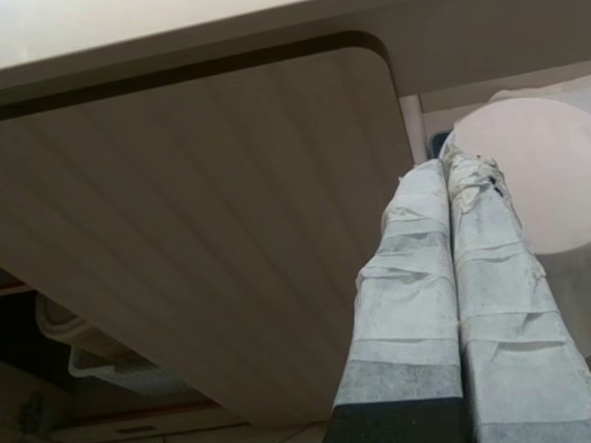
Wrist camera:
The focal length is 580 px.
Camera-wise, the surface at (271, 432) or the surface at (513, 153), which is closer?

surface at (513, 153)

Camera-wise, the surface at (314, 53) or the surface at (107, 365), which is closer?

surface at (314, 53)

Camera-wise, the surface at (314, 210) or the surface at (71, 406), which is closer?

surface at (314, 210)

From where this photo was taken, how far away is the surface at (36, 424)? Report lengths in centimeters.

115.5

